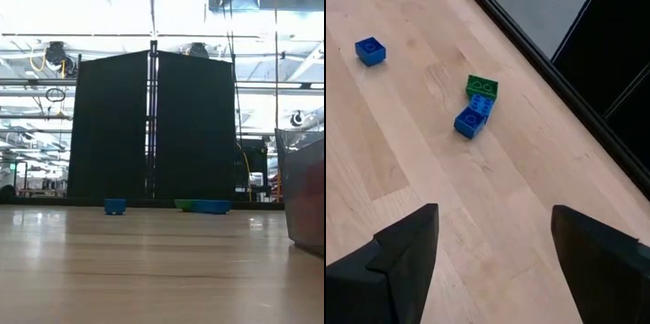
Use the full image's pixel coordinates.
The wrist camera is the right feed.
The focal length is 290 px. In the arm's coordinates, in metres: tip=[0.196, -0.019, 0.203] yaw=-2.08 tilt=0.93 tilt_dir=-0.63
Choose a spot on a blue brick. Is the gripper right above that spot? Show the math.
Blue brick: pixel (369, 50)
Spot straight below the gripper: (446, 298)
Gap right in the picture ≈ -0.132 m
Gap up in the picture ≈ 0.324 m
Picture right, in the arm's axes = (cos(yaw), sin(yaw)) = (cos(-2.08), sin(-2.08)) = (-0.487, -0.873)
Picture up, in the arm's axes = (-sin(yaw), cos(yaw)) = (0.873, -0.487)
Move = gap right × picture right + gap up × picture up = -0.132 × (-0.487, -0.873) + 0.324 × (0.873, -0.487) = (0.347, -0.043) m
New position = tip + move = (0.196, -0.019) + (0.347, -0.043) = (0.543, -0.062) m
Length of the move = √(0.347² + (-0.043)²) = 0.350 m
Lined up (within 0.02 m)? 0.350 ≥ 0.02, so no
